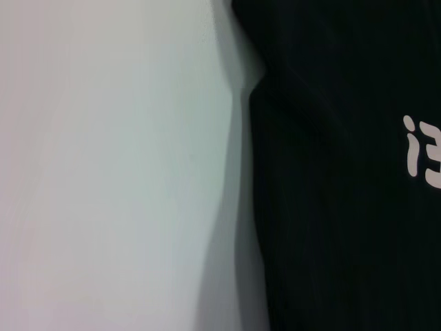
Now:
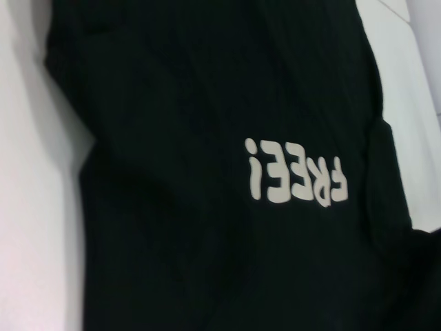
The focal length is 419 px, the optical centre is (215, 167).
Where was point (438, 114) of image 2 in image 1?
out of view
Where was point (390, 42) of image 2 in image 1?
out of view
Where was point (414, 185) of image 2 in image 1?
out of view
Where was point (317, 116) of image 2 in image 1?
out of view
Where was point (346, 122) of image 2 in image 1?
out of view
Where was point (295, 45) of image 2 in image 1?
out of view
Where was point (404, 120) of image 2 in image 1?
out of view
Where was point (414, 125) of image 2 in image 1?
out of view
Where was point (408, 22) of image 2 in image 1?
out of view
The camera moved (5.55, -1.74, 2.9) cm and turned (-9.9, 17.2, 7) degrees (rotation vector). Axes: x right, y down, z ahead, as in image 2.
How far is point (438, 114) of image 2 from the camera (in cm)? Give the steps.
Same point in image 1: out of view, so can't triangulate
Estimated depth ≈ 86.5 cm
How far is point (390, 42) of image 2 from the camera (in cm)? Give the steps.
Same point in image 1: out of view, so can't triangulate
Estimated depth ≈ 72.5 cm
